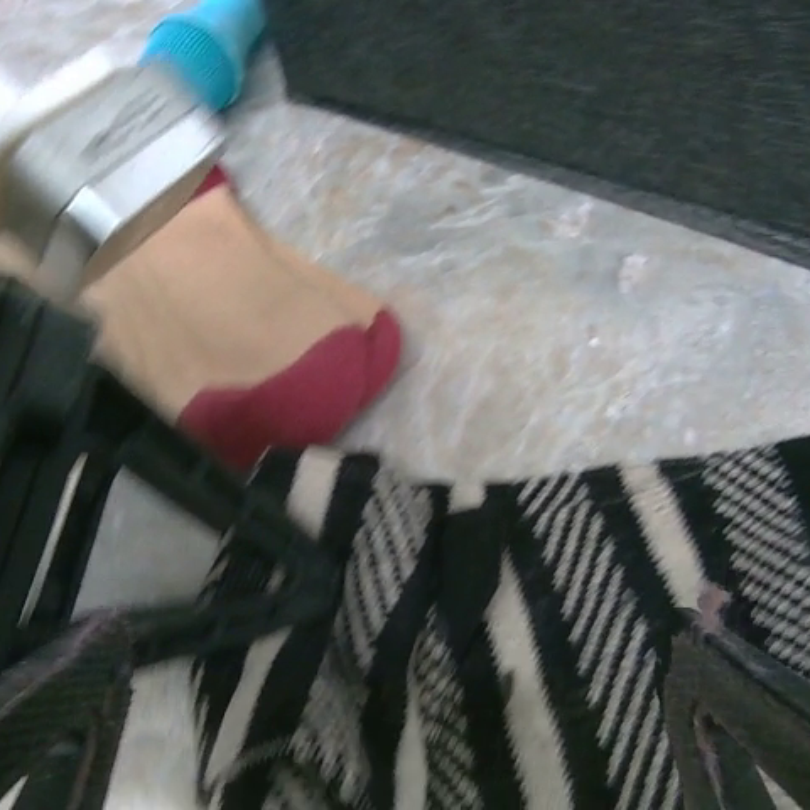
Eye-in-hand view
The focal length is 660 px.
Query: During a left-to-right gripper sweep in the camera's view, is the blue cylinder at [208, 29] reached after or before the gripper's present spot? Return JSON.
Result: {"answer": "before"}
Query: If air were blown at the blue cylinder at [208, 29] from the outside inward toward the photo's middle, which way would the blue cylinder at [208, 29] be pushed, left or right? Return JSON.
Result: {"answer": "right"}
Query: Gust hitting the divided box at [593, 103] on its outward-facing side: would it move right or left in the photo? Return JSON.
Result: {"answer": "left"}
Query: Is the claim 'the divided box at [593, 103] is not on the right side of the photo' correct? Return JSON.
Result: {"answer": "no"}
